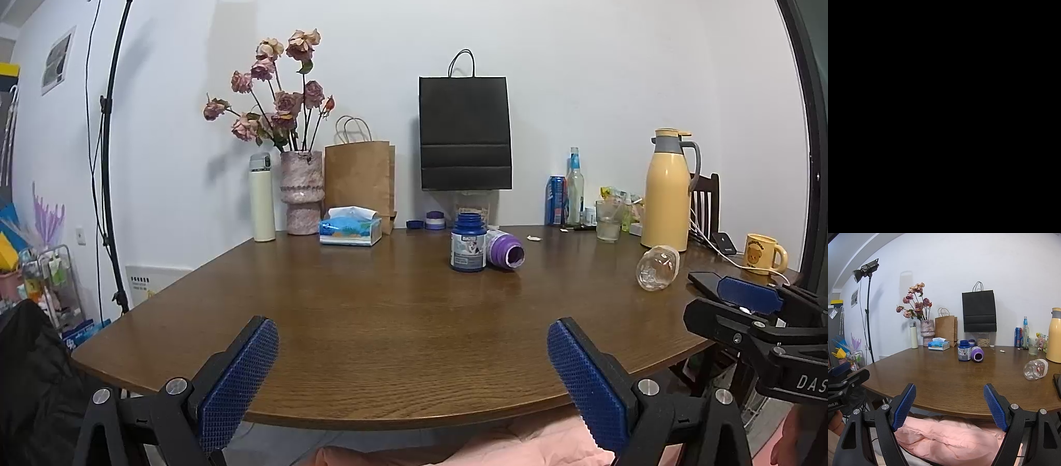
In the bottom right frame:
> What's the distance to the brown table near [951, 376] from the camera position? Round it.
36 cm
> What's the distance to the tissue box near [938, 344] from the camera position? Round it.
77 cm
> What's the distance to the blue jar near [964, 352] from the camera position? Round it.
50 cm
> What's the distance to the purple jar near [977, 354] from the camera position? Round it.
47 cm
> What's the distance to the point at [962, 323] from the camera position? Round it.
90 cm
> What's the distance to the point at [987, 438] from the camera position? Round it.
13 cm
